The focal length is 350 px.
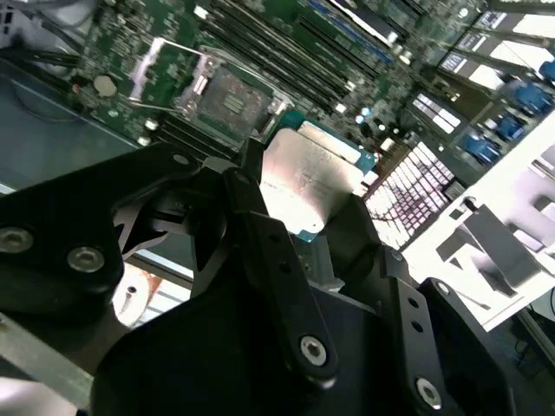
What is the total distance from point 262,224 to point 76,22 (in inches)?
13.39

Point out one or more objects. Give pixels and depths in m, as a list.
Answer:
- green motherboard (347, 52): 0.316 m
- cpu (312, 178): 0.146 m

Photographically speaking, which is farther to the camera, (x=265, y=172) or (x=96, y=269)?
(x=265, y=172)

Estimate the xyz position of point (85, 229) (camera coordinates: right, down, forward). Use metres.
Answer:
(-0.038, 0.005, 0.068)

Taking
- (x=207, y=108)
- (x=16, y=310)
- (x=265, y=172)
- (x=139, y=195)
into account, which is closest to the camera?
(x=16, y=310)

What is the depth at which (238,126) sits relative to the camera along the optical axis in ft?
1.16

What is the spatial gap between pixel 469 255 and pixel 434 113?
25.7cm

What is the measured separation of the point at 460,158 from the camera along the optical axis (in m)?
0.25

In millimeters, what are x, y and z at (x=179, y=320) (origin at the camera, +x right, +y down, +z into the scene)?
(-18, 22, 65)

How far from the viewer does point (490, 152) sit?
231 mm

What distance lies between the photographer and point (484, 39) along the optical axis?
0.31 meters

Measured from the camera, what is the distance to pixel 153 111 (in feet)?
1.14

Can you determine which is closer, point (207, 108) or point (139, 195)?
point (139, 195)

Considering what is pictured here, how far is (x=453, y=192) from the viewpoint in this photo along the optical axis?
23.4cm

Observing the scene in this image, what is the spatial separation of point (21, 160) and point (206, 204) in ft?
0.75

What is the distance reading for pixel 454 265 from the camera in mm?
475

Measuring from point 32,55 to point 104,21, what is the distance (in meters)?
0.09

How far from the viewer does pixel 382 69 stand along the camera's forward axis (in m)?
0.33
